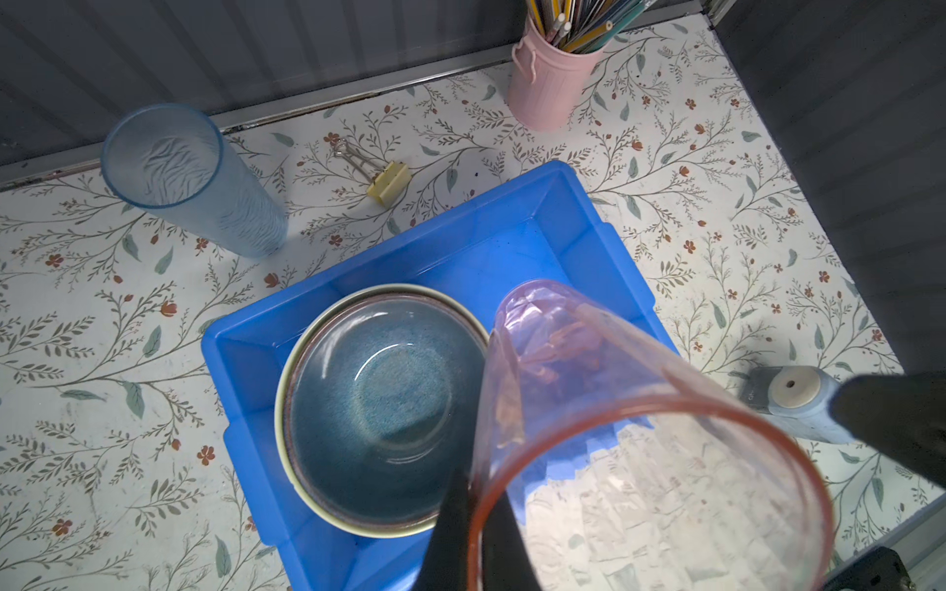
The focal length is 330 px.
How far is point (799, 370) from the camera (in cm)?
35.4
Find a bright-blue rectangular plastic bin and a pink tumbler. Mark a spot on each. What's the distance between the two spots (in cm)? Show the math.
Bright-blue rectangular plastic bin: at (530, 230), depth ≈ 41.8 cm
Pink tumbler: at (550, 72), depth ≈ 37.0 cm
Difference in the image plane ≈ 15.7 cm
Depth difference = 41.8 - 37.0 = 4.8 cm
Straight-line distance = √(difference in the image plane² + depth difference²) = √(15.7² + 4.8²) = 16.4 cm
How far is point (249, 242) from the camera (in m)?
0.336
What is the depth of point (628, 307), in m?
0.331
